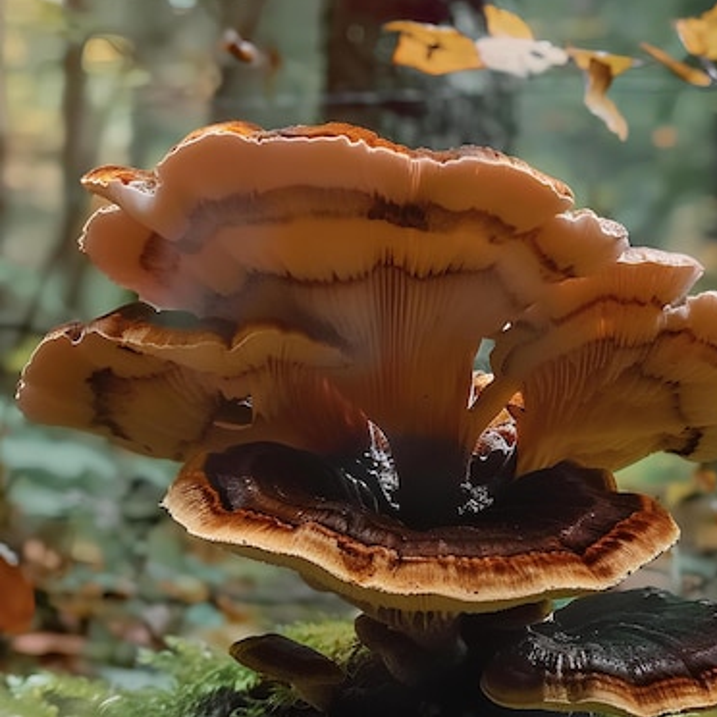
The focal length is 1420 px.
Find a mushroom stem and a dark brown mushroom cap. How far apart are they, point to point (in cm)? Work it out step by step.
Mushroom stem: pixel (413, 642), depth ≈ 44.2 cm
Dark brown mushroom cap: pixel (432, 557), depth ≈ 38.6 cm
Offset across the image ≈ 3.6 cm
Depth offset = 44.2 − 38.6 = 5.6 cm
Straight-line distance = √(offset across the image² + depth offset²) = √(3.6² + 5.6²) = 6.7 cm
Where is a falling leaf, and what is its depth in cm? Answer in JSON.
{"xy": [432, 49], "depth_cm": 65.3}
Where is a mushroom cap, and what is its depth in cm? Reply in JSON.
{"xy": [390, 367], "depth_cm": 43.6}
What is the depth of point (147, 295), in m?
0.42
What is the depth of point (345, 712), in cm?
45.1
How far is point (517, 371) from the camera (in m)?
0.44
